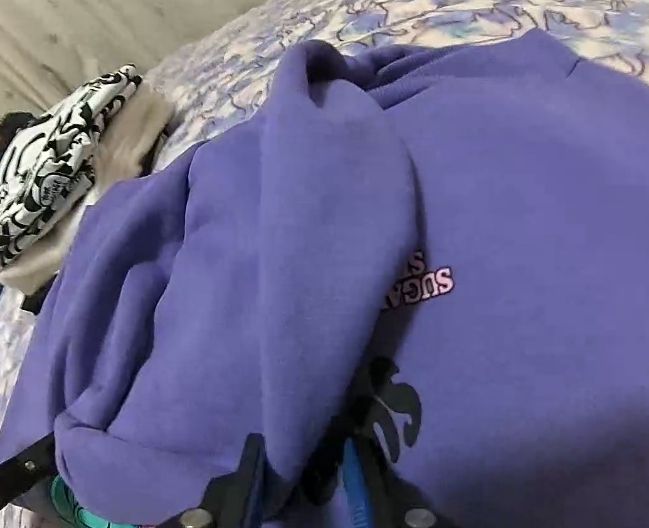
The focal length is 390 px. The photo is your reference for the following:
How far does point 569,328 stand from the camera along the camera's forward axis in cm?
10.3

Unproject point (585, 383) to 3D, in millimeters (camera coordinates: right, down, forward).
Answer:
(79, 31, 92)

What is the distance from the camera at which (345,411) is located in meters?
0.120

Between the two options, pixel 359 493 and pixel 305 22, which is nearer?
pixel 359 493

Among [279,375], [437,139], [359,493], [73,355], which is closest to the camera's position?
[359,493]

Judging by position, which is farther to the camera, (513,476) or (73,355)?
(73,355)

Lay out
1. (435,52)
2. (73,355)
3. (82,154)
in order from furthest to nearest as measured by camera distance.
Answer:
(82,154)
(435,52)
(73,355)

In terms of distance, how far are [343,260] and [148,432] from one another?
10.6 centimetres

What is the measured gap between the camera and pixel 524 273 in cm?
11.7

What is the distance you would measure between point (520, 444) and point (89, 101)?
0.532 metres

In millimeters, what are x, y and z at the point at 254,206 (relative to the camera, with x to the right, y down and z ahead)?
(-32, -28, 177)

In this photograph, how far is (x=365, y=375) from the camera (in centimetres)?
12.4

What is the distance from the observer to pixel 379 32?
360 mm

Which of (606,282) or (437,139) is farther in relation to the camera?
(437,139)

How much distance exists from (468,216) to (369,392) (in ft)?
0.238

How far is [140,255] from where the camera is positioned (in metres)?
0.207

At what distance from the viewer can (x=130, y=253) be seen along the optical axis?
20.5cm

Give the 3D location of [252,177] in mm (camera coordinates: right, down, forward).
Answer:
(-35, -44, 186)

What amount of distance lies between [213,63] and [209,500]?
0.688 metres

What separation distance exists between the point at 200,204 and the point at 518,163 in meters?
0.161

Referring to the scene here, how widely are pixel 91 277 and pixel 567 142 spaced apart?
254mm

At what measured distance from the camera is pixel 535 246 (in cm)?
12.0

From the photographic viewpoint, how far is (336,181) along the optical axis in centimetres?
12.8
